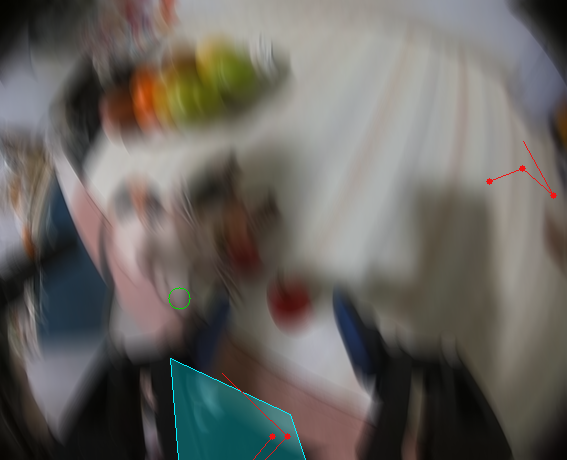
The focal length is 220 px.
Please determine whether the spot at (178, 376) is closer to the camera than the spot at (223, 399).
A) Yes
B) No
A
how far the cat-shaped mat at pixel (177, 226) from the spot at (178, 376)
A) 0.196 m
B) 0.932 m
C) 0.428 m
A
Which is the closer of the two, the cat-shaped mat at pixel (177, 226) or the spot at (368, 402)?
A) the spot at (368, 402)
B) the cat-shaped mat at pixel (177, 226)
A
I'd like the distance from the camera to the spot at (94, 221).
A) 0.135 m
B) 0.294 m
B
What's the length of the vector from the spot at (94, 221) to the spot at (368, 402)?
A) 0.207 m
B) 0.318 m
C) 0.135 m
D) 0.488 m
D
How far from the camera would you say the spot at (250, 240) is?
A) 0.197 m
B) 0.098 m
A
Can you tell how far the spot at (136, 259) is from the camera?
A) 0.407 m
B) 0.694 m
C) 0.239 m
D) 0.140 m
C
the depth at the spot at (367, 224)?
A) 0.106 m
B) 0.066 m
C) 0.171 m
C
